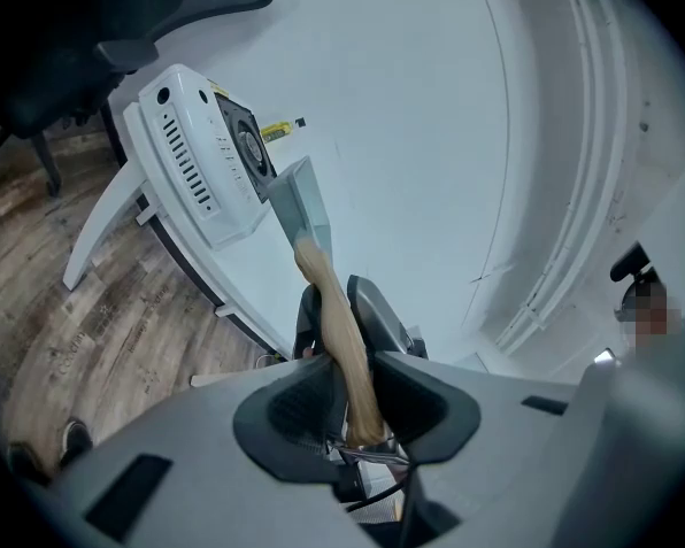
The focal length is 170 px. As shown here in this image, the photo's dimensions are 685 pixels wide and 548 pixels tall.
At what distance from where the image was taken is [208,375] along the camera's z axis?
0.833 meters

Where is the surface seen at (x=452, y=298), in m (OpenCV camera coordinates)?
(1.083, 0.244, 1.533)

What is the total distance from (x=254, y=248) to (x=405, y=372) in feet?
1.380

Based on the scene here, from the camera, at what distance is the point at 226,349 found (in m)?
1.079

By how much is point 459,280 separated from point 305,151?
1.548 m

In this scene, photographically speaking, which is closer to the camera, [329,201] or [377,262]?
[329,201]

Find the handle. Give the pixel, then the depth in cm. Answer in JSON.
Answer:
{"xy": [346, 346], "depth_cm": 9.9}

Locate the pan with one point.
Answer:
[302,201]

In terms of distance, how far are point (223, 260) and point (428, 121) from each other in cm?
103.7

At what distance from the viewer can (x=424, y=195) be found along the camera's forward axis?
879mm

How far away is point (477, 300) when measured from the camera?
1.682 m

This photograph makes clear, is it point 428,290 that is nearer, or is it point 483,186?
point 483,186

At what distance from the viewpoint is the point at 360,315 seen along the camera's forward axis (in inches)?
4.43

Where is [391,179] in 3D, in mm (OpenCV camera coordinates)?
(249, -487, 807)

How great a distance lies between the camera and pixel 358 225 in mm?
940

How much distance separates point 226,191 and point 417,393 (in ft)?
0.937

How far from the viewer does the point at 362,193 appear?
2.737 ft

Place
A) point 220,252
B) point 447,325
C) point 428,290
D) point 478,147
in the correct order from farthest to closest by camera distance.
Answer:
point 447,325, point 428,290, point 478,147, point 220,252

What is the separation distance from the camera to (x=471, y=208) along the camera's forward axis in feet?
3.169
